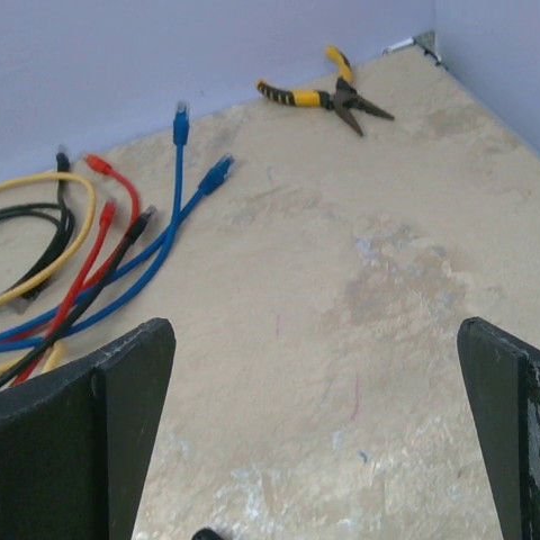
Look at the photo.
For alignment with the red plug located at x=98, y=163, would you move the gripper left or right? Left.
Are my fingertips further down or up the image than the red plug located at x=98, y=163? Down.
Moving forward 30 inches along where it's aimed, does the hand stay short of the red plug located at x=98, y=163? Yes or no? No.
